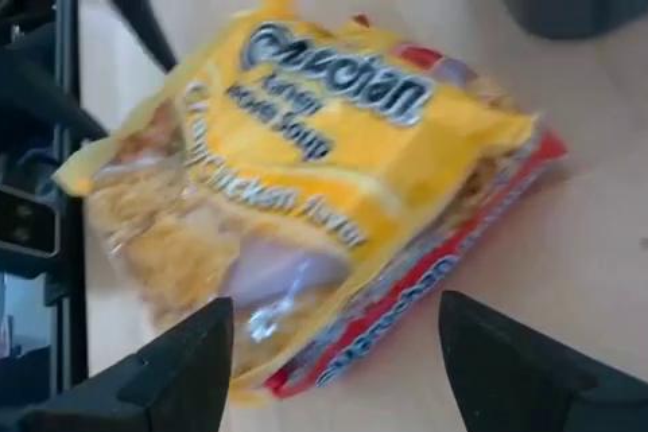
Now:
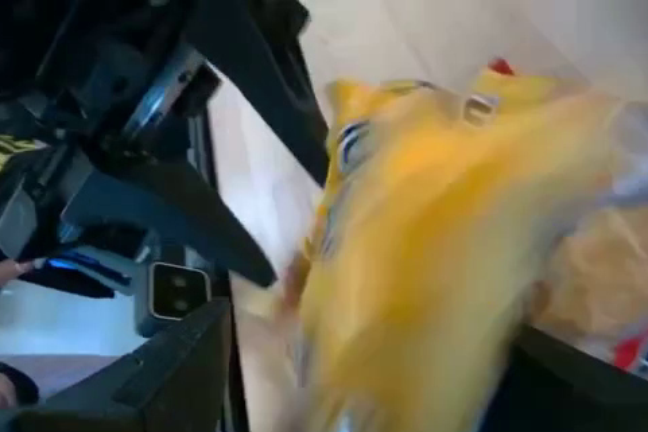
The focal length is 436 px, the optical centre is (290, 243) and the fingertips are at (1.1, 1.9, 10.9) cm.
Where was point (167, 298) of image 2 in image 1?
[6, 222]
